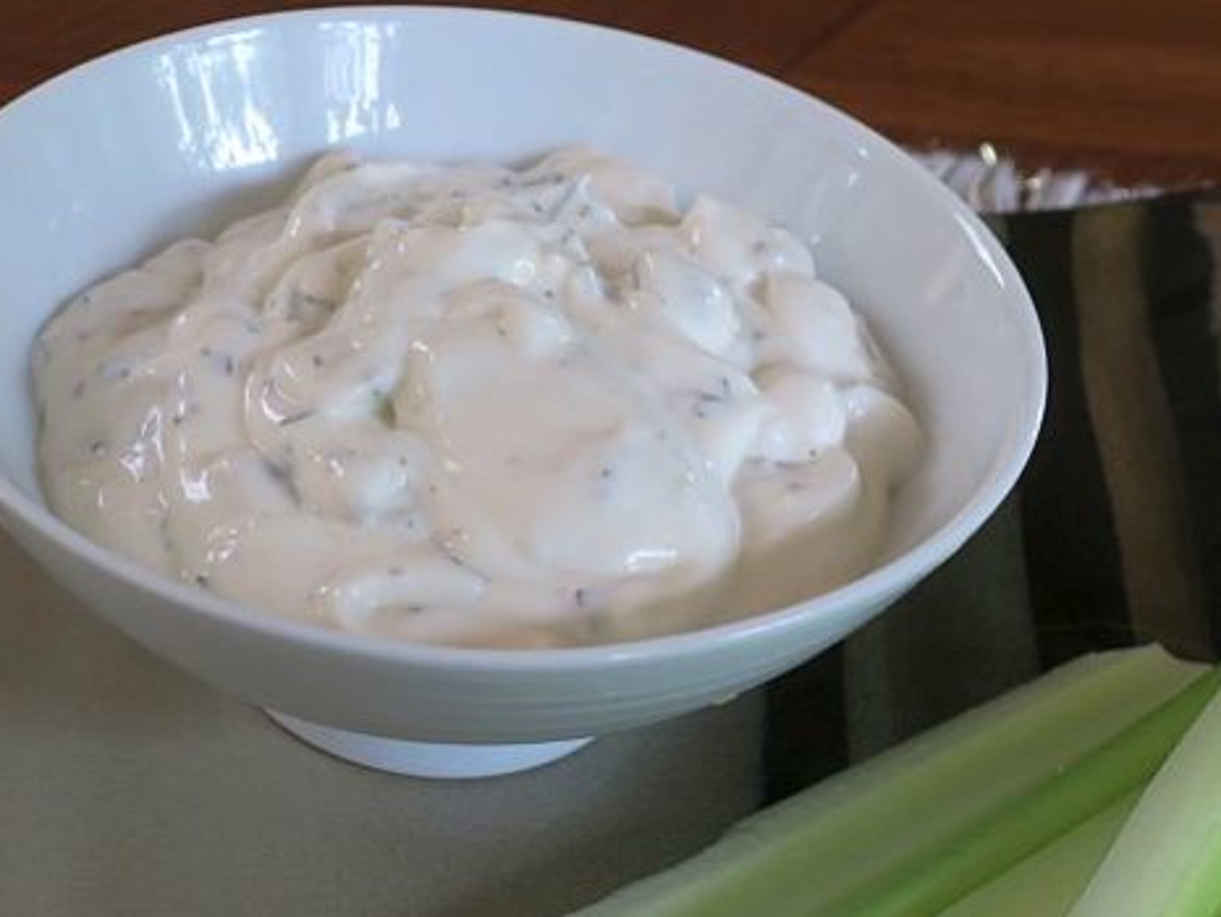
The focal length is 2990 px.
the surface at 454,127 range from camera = 378 mm.
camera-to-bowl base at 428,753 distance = 323 mm.
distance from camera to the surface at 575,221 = 350 mm.
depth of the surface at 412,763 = 326 mm.
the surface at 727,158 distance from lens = 374 mm.
